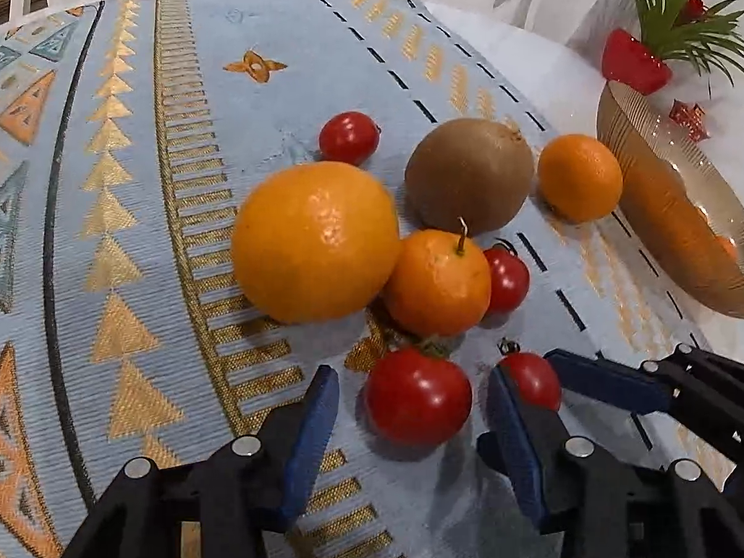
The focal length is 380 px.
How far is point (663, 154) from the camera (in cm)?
34.8
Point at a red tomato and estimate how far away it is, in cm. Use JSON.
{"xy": [417, 396], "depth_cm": 10.6}
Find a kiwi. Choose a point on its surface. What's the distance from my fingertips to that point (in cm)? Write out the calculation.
Where the fingertips would meet: pixel (411, 381), depth: about 13.1 cm
Kiwi: pixel (472, 170), depth: about 15.0 cm
Forward = object depth - fingertip depth = 15.0 - 13.1 = 1.9 cm
Right of the fingertips: about 2.5 cm
Down from the fingertips: about -8.0 cm
Distance = sqrt(forward^2 + right^2 + down^2) = sqrt(1.9^2 + 2.5^2 + (-8.0)^2) = 8.6 cm
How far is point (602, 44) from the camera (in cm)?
66.7
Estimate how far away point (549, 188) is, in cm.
22.2
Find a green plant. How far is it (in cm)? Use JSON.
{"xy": [695, 33], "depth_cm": 44.8}
